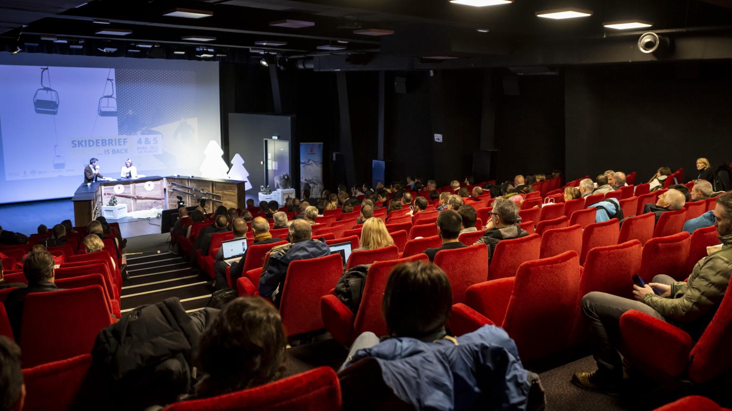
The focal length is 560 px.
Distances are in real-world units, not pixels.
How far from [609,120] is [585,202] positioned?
6.37m

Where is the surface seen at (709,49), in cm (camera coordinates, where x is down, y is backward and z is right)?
(-262, -934, 574)

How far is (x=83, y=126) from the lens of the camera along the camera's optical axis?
16.0m

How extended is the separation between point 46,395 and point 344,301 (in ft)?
6.02

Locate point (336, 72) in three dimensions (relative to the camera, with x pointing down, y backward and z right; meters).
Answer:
(-4.42, -18.67, -0.97)

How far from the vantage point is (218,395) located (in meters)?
1.71

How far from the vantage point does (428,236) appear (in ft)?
17.8

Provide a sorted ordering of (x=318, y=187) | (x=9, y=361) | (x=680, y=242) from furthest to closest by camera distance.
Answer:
(x=318, y=187) → (x=680, y=242) → (x=9, y=361)

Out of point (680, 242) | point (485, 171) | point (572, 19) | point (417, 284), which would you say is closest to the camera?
point (417, 284)

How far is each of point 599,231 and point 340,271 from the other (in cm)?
205

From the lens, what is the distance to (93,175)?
1592 centimetres

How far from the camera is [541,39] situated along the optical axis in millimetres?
11778

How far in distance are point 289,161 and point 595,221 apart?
43.3ft

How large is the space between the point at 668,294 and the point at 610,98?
34.4ft

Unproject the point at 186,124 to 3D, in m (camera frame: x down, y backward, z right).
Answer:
(-2.60, -18.14, -5.75)

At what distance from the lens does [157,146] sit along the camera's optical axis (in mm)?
17479

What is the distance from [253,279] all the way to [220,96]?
1579 cm

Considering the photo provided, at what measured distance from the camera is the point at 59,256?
6688mm

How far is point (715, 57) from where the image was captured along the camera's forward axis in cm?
930

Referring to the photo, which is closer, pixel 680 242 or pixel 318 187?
pixel 680 242

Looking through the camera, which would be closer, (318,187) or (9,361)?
(9,361)

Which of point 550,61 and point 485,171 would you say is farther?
point 485,171

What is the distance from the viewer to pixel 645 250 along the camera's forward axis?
3510 millimetres
